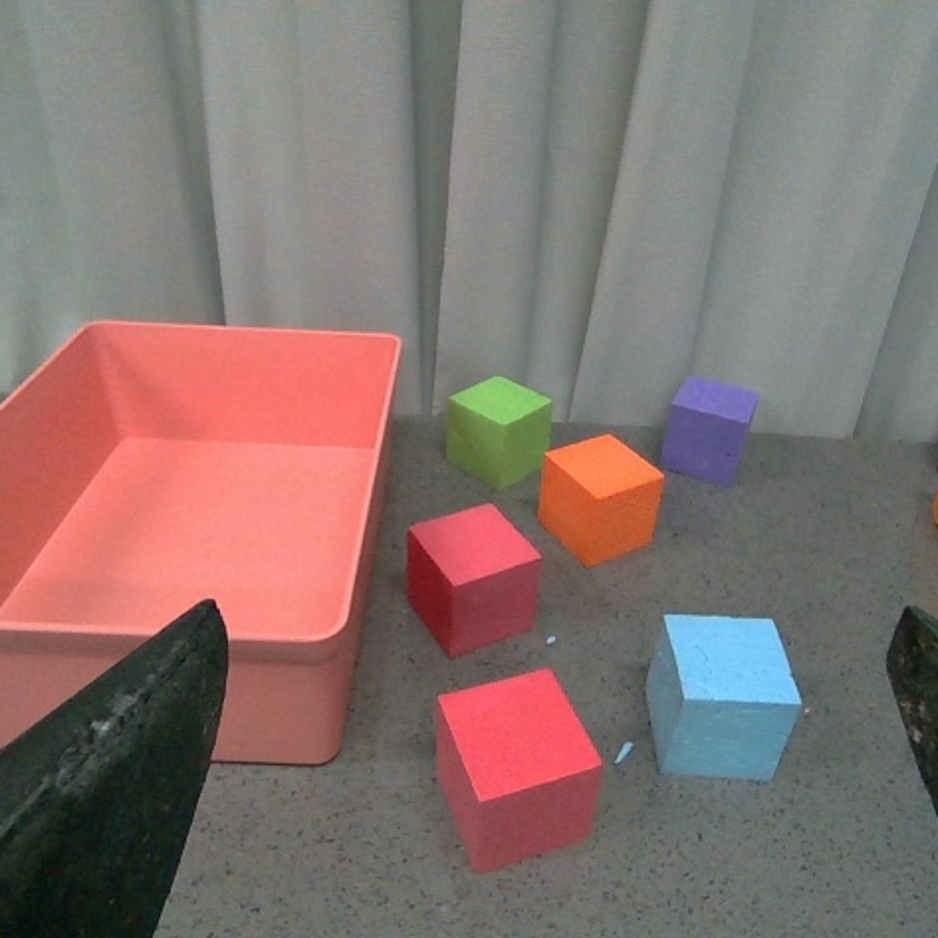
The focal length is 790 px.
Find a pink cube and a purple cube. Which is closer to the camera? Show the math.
Pink cube: pixel (472, 576), depth ≈ 45.5 cm
Purple cube: pixel (710, 415), depth ≈ 63.6 cm
Depths: 45.5 < 63.6
Answer: pink cube
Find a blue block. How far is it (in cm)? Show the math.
Location: (724, 703)
Edge pixels: (720, 776), (728, 617)
Size in pixels = √((728 − 720)² + (776 − 617)²) = 159 px
Actual size ≈ 8.3 cm
Depth = focal length × actual size ÷ size in pixels = 790 × 8.3 ÷ 159 = 41.2 cm
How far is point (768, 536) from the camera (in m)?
0.60
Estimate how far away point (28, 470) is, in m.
0.53
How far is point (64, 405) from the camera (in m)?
0.57
